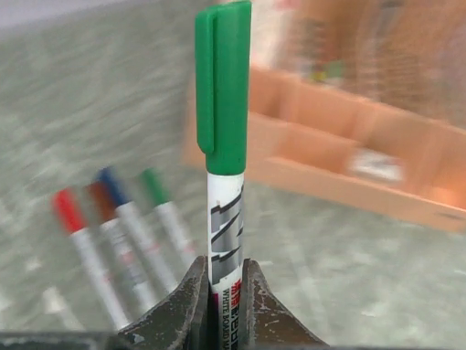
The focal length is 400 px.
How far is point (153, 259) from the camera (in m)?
0.343
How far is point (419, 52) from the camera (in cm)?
48.5
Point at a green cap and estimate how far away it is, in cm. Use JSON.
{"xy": [224, 20], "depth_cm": 8.8}
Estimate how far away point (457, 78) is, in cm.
51.8
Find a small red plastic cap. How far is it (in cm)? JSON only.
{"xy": [65, 206], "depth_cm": 33.8}
